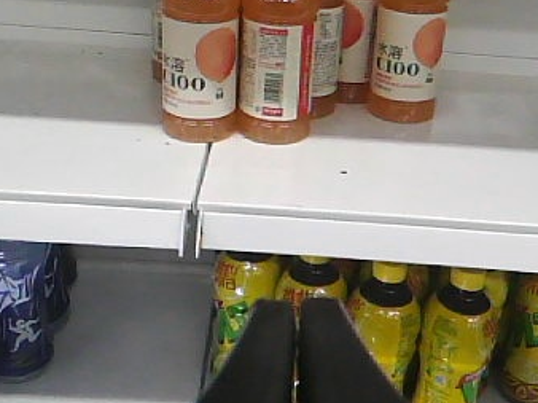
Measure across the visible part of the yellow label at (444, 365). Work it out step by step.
Physical size: about 5.4 cm
Edges: (420, 360), (481, 373)
Size in the image = sqrt((481 - 420)^2 + (373 - 360)^2) = 62 px
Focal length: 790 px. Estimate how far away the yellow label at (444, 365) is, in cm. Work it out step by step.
Distance from the camera = focal length * physical size / size in the image = 790 * 5.4 / 62 = 68.8 cm
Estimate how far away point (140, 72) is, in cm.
80.2
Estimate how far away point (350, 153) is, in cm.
66.9
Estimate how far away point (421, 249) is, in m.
0.576
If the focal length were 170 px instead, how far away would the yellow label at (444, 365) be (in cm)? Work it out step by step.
Distance from the camera = focal length * physical size / size in the image = 170 * 5.4 / 62 = 14.8 cm
